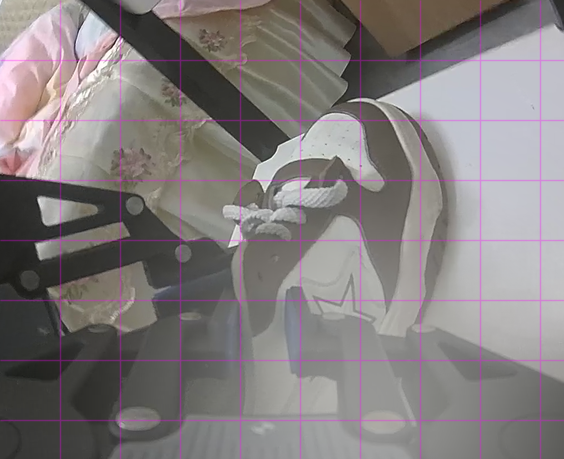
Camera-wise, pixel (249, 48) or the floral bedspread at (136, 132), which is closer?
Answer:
The floral bedspread at (136, 132).
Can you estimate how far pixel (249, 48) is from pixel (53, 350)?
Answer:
73.3 cm.
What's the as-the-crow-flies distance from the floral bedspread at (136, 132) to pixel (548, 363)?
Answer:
52.2 cm.
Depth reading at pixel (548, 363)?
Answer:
15.2 cm.
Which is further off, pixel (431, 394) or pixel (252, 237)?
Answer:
Pixel (252, 237).
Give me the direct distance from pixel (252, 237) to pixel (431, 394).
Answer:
12.4 cm.
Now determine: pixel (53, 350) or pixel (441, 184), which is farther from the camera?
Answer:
Pixel (441, 184).
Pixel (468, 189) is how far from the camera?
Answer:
23.0 cm.
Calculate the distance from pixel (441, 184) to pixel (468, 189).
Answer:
1.8 cm.
